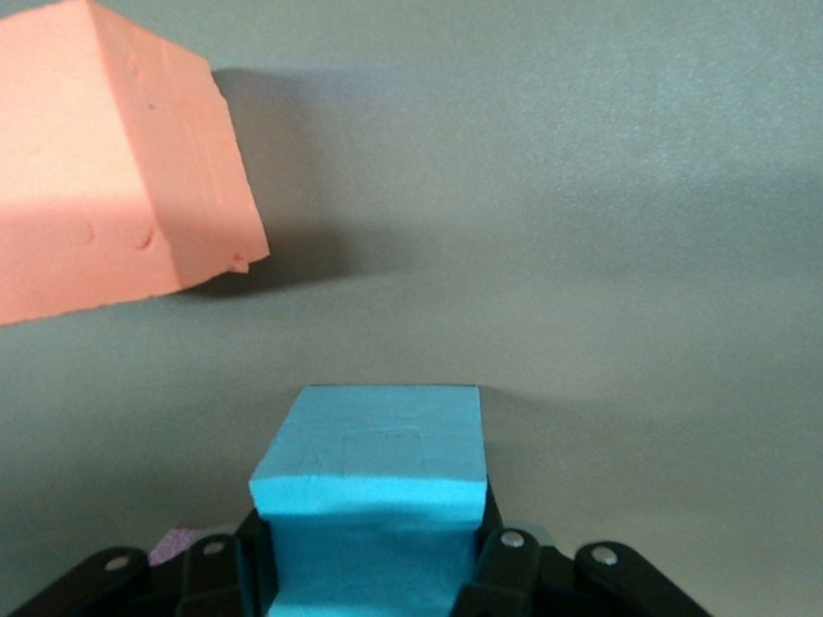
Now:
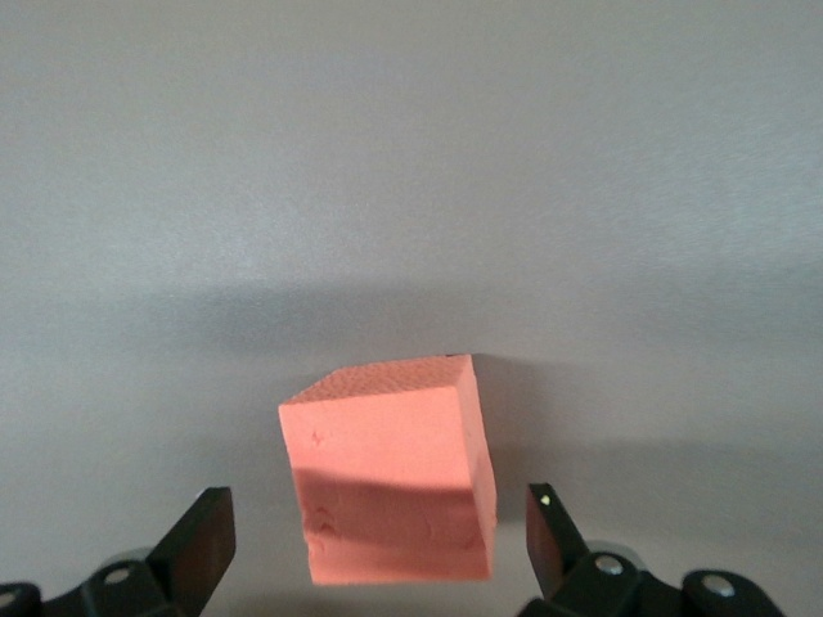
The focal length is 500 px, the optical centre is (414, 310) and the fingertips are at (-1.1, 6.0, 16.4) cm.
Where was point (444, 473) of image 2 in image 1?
[93, 143]
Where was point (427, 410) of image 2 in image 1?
[48, 43]
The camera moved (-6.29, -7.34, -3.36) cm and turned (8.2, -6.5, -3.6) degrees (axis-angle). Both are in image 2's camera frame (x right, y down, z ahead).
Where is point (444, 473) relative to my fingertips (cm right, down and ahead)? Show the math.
Match in image 1: (93, 143)
Lens distortion: small
Corrected for the turn = (93, 143) rotated by (-8.2, 6.5, 3.6) degrees = (186, 211)
Shift in y = 211 - 473 = -262 px
Pixels from centre = 211 - 310 = -99 px
Depth = (focal length · move down - pixels from centre · move ahead) / shift = (500 · (-7.34) - (-99) · (-3.36)) / (-262) = (-3670 - 332.64) / (-262) = -4002.64 / (-262) = 15.3 cm
Right of the camera = (x - centre x) · depth / focal length = (444 - 414) · 15.3 / 500 = 0.9 cm
Down from the camera = (y - centre y) · depth / focal length = (473 - 310) · 15.3 / 500 = 5.0 cm
From the fingertips = (right, down, depth) - fingertips = (0.9, 5.0, 15.3) - (-1.1, 6.0, 16.4) = (2.0, -1.0, -1.1) cm
Between the fingers? maybe
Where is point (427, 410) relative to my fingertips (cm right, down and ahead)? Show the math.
Match in image 1: (48, 43)
Lens distortion: small
Corrected for the turn = (48, 43) rotated by (-8.2, 6.5, 3.6) degrees = (160, 126)
Shift in y = 126 - 410 = -284 px
Pixels from centre = 126 - 310 = -184 px
Depth = (focal length · move down - pixels from centre · move ahead) / shift = (500 · (-7.34) - (-184) · (-3.36)) / (-284) = (-3670 - 618.24) / (-284) = -4288.24 / (-284) = 15.1 cm
Right of the camera = (x - centre x) · depth / focal length = (427 - 414) · 15.1 / 500 = 0.4 cm
Down from the camera = (y - centre y) · depth / focal length = (410 - 310) · 15.1 / 500 = 3.0 cm
From the fingertips = (right, down, depth) - fingertips = (0.4, 3.0, 15.1) - (-1.1, 6.0, 16.4) = (1.5, -3.0, -1.3) cm
Between the fingers? no
